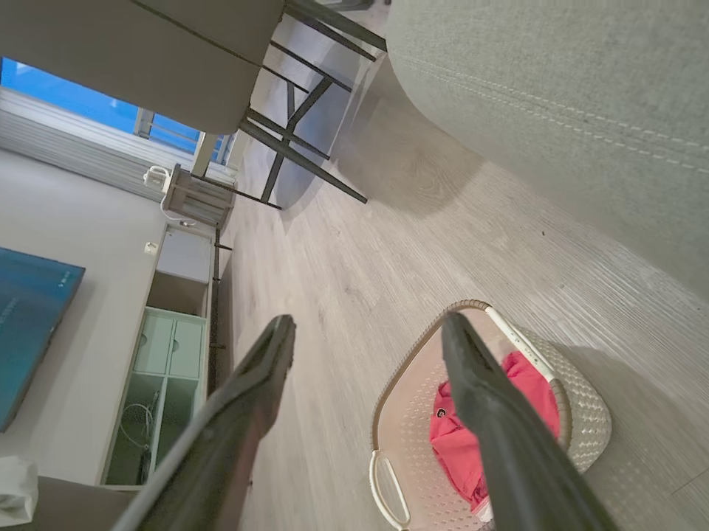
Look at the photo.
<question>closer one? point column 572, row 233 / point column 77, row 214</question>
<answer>point column 572, row 233</answer>
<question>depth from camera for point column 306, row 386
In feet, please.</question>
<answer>3.7</answer>
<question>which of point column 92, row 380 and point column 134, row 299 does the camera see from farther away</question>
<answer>point column 134, row 299</answer>
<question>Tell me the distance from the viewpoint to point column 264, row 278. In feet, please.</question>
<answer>6.1</answer>
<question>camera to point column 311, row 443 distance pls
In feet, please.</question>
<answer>3.4</answer>
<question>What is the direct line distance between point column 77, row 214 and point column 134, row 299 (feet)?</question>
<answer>3.4</answer>
